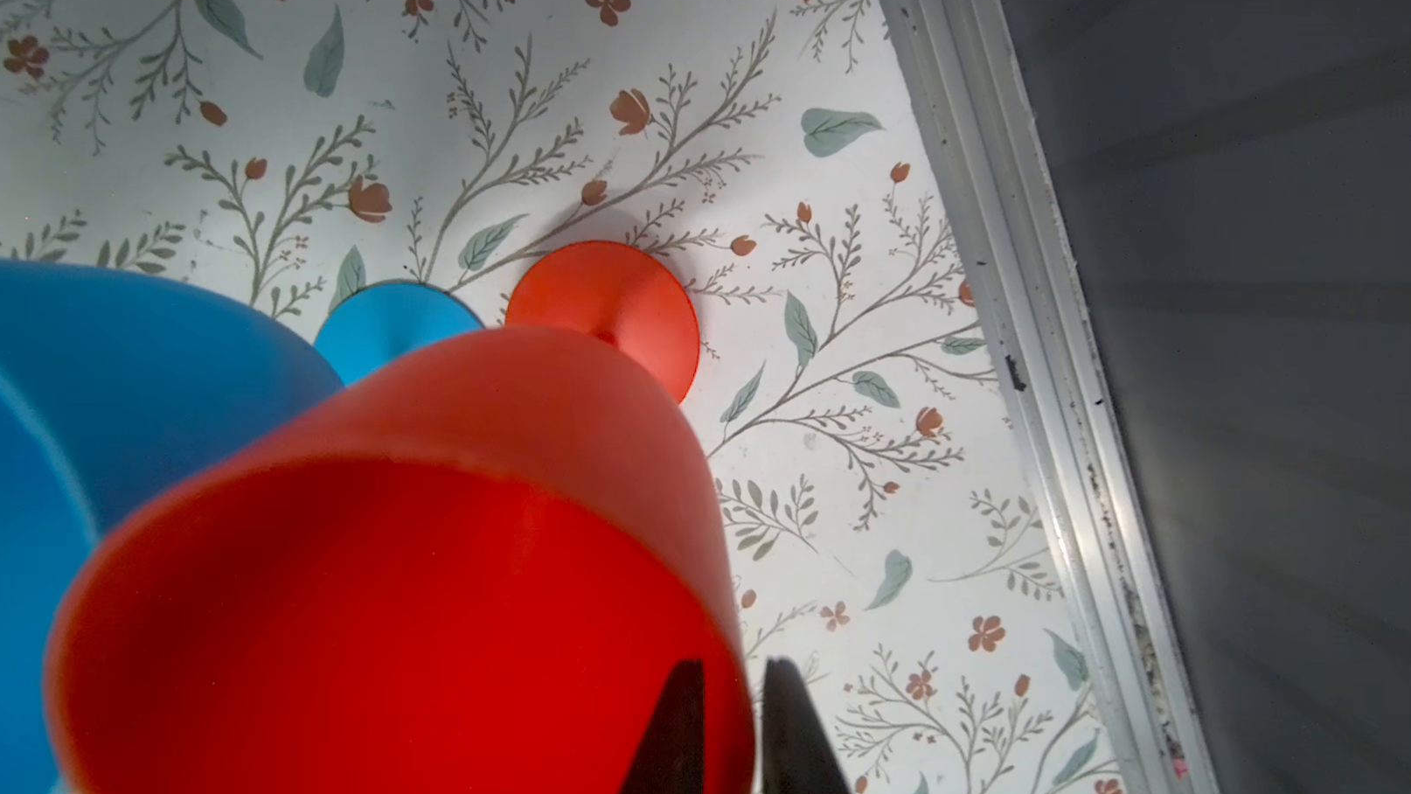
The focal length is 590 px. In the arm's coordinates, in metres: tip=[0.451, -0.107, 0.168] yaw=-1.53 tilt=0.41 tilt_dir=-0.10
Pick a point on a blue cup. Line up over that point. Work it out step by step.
Blue cup: pixel (104, 380)
Going straight down, the gripper lands at: (728, 694)
Gap right in the image ~ -0.085 m
Gap up in the image ~ 0.049 m
Image right, in the arm's axes = (cos(yaw), sin(yaw)) = (cos(-1.53), sin(-1.53)) = (0.041, -0.999)
Image up, in the arm's axes = (-sin(yaw), cos(yaw)) = (0.999, 0.041)
Move = gap right * image right + gap up * image up = -0.085 * (0.041, -0.999) + 0.049 * (0.999, 0.041) = (0.045, 0.087) m
New position = tip + move = (0.451, -0.107) + (0.045, 0.087) = (0.496, -0.020) m
Length of the move = sqrt(0.045**2 + 0.087**2) = 0.098 m
Already lined up (within 0.02 m)? 0.098 >= 0.02, so no
